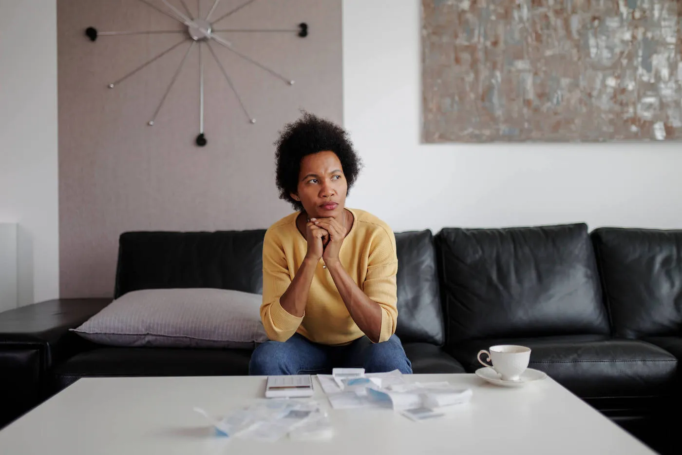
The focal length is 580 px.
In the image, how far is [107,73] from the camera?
2801mm

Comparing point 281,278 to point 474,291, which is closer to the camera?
point 281,278

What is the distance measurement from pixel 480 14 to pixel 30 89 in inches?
86.9

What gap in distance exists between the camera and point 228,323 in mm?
2061

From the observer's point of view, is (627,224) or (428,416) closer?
(428,416)

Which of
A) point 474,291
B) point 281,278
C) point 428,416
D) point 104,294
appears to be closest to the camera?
point 428,416

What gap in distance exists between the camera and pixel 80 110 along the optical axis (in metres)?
2.80

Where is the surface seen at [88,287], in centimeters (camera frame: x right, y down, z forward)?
(-123, 29, 281)

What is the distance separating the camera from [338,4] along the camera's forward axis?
281 centimetres

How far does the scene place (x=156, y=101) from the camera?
281cm

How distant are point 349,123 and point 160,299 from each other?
124 cm

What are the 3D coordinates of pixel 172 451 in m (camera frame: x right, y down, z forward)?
(-0.27, 0.36, 0.93)

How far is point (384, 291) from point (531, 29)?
1780mm

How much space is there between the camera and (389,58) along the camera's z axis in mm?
2822

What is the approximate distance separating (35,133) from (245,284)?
134cm

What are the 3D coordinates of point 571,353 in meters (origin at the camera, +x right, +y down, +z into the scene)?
(0.80, 0.44, 2.00)

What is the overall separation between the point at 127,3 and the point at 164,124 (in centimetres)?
61

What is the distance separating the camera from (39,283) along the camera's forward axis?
9.17 feet

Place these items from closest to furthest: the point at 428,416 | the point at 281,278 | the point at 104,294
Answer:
the point at 428,416 < the point at 281,278 < the point at 104,294

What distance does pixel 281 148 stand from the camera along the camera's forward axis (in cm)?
187

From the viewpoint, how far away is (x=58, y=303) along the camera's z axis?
2.55 meters

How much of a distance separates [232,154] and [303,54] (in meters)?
0.60

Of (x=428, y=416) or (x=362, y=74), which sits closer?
(x=428, y=416)
